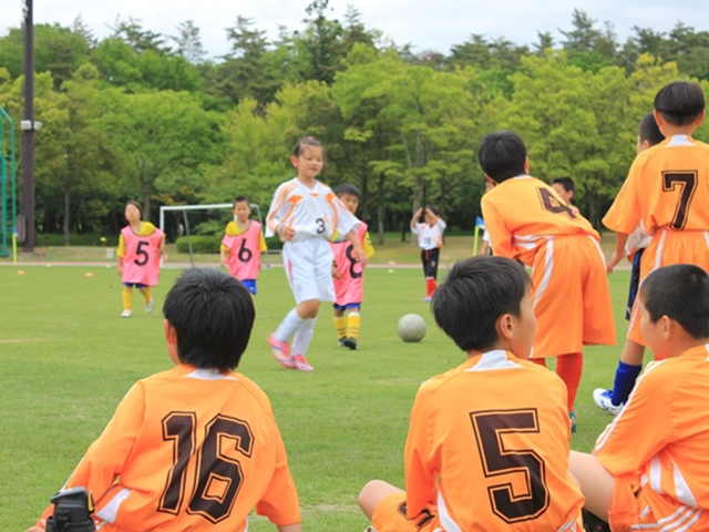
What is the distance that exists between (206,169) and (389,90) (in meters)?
12.9

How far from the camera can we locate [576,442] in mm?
5996

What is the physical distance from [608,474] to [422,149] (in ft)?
170

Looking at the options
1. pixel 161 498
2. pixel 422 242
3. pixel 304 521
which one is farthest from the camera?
pixel 422 242

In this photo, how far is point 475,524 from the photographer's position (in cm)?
294

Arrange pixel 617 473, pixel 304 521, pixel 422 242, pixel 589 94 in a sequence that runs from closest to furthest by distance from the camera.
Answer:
1. pixel 617 473
2. pixel 304 521
3. pixel 422 242
4. pixel 589 94

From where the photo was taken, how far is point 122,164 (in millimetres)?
56812

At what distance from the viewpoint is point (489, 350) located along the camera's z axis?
3160mm

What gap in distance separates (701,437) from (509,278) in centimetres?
87

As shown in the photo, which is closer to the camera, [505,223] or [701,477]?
[701,477]

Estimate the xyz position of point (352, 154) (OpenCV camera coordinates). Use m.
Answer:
(-0.09, -6.34, 56.56)

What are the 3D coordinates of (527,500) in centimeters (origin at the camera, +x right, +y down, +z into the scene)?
(52, 70, 295)

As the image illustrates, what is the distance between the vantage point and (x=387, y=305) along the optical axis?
18.9 m

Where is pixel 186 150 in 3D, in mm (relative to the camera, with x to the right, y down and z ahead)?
(-9819, -6773, 58125)

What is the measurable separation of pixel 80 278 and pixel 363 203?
1361 inches

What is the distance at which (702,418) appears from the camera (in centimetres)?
331

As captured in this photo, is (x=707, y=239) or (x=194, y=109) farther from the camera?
(x=194, y=109)

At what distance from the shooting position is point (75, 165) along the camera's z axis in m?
55.2

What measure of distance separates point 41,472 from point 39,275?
24.5 metres

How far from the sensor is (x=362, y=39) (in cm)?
7500

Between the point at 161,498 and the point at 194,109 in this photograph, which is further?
the point at 194,109

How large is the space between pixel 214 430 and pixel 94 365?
273 inches

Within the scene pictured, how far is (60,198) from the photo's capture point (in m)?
59.9
